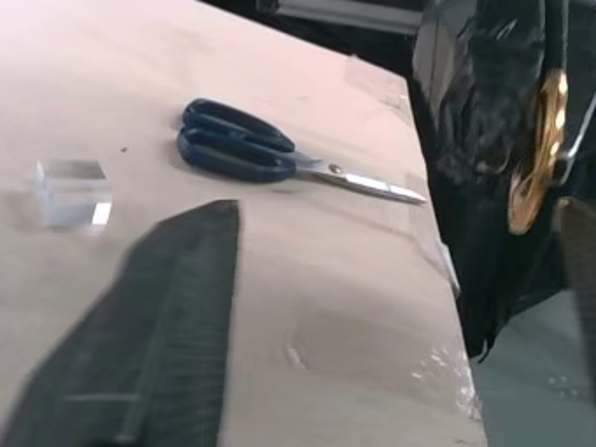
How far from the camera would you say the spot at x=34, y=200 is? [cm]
Close to 33.0 centimeters.

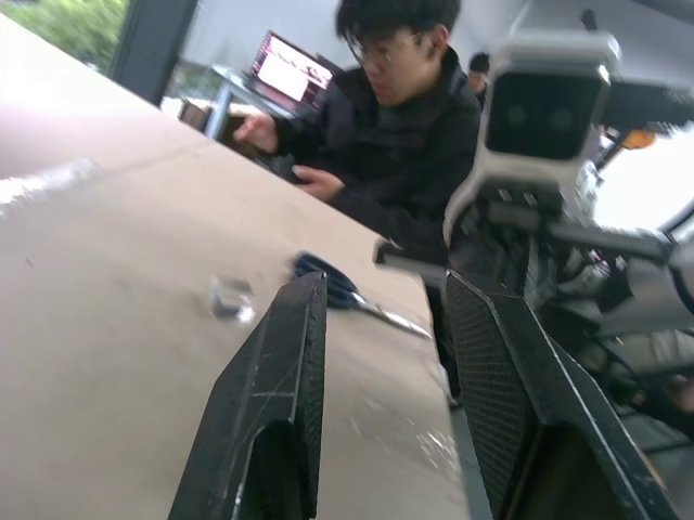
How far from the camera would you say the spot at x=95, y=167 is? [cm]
Close to 39.7 centimeters.

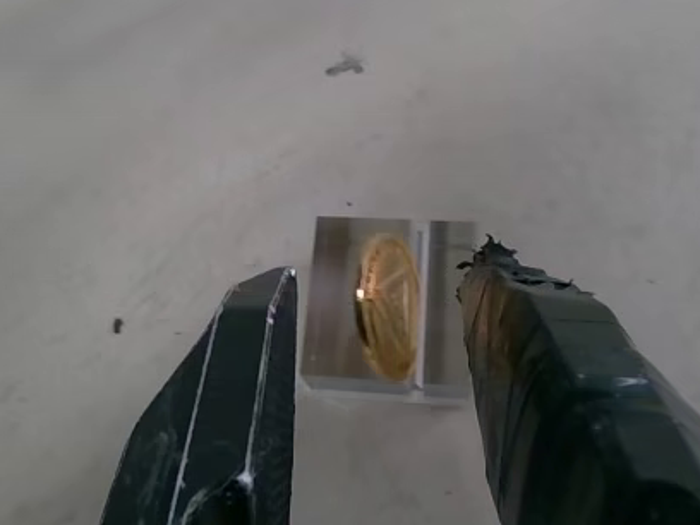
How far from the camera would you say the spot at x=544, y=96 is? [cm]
Close to 14.4 centimeters.

